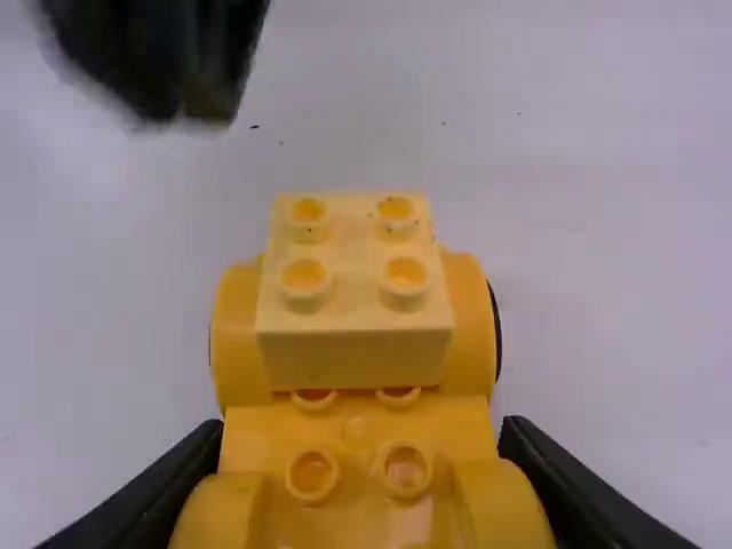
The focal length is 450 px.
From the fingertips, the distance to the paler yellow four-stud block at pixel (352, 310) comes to 3.5 centimetres.
